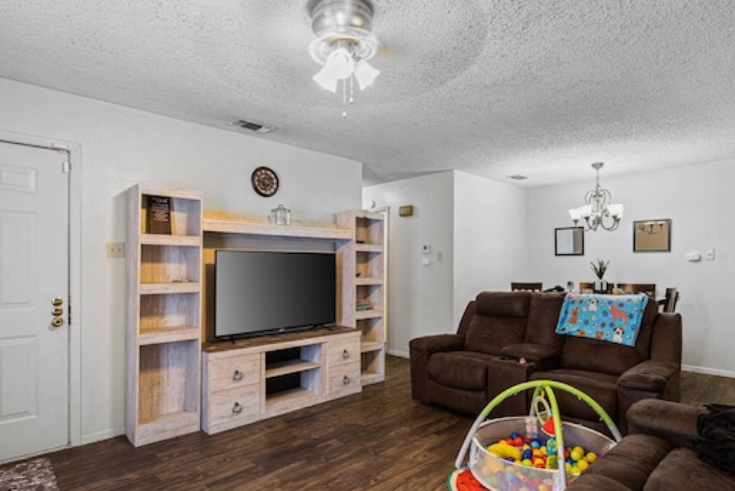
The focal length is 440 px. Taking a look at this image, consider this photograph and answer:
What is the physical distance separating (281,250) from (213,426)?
66.6 inches

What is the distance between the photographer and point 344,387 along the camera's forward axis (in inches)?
167

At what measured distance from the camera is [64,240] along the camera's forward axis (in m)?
3.19

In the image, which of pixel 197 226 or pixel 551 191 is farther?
pixel 551 191

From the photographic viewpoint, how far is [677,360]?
3.24 meters

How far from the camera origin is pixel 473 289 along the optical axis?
587 centimetres

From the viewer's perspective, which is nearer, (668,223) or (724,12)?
(724,12)

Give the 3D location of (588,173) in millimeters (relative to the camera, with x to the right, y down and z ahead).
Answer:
(2946, -952, 5755)

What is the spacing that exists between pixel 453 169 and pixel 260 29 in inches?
147

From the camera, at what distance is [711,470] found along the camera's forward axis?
5.53ft

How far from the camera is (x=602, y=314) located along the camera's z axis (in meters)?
3.58

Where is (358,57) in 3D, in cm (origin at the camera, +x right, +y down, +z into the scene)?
(-4, -98, 234)

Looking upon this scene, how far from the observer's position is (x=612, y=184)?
6001 mm

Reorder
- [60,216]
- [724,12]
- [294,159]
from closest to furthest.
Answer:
1. [724,12]
2. [60,216]
3. [294,159]

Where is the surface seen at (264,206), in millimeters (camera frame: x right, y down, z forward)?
(-996, -375, 4302)

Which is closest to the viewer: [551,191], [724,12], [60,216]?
[724,12]

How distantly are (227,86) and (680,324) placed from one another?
3.86m

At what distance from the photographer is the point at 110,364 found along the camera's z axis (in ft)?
11.0

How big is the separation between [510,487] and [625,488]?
780 mm

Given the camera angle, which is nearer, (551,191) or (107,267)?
(107,267)

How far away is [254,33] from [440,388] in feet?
9.92

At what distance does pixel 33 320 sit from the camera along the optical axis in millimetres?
3052

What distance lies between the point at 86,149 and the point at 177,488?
2471 mm
